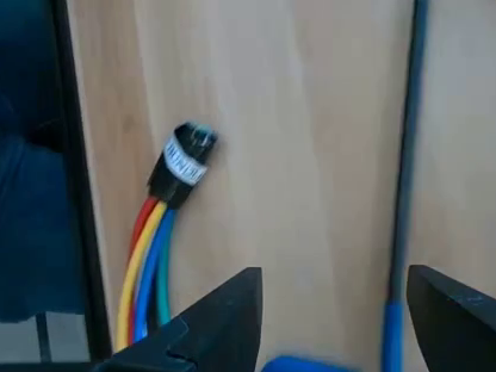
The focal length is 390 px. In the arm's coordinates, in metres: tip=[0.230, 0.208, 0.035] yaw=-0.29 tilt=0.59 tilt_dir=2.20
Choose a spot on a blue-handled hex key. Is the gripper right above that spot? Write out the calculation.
Blue-handled hex key: at (402, 215)
Where the gripper would land: (383, 265)
Offset right in the image: about 0.007 m
Offset up in the image: about 0.020 m
Image right, in the arm's axes = (cos(yaw), sin(yaw)) = (cos(-0.29), sin(-0.29)) = (0.958, -0.286)
Image up, in the arm's axes = (-sin(yaw), cos(yaw)) = (0.286, 0.958)
Move = offset right * image right + offset up * image up = 0.007 * (0.958, -0.286) + 0.020 * (0.286, 0.958) = (0.012, 0.017) m
Goal = tip + move = (0.230, 0.208) + (0.012, 0.017) = (0.242, 0.225) m
Distance to move = sqrt(0.012^2 + 0.017^2) = 0.021 m
Lined up (within 0.02 m)? 0.021 >= 0.02, so no
